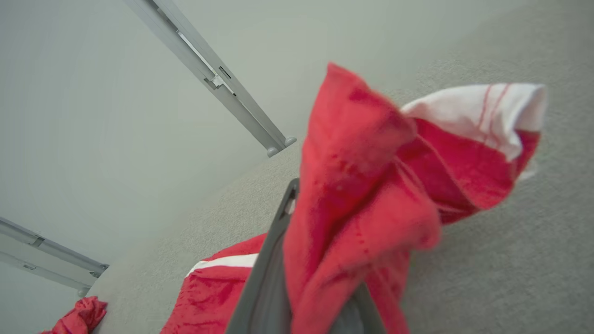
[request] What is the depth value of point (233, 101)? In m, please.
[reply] about 0.626 meters
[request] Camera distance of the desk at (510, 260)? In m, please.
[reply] about 0.127 meters
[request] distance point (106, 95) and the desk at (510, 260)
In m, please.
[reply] about 0.816 meters
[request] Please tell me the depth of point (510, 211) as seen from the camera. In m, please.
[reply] about 0.142 meters
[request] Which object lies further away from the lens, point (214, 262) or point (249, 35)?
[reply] point (249, 35)
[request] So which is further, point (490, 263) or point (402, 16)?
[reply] point (402, 16)
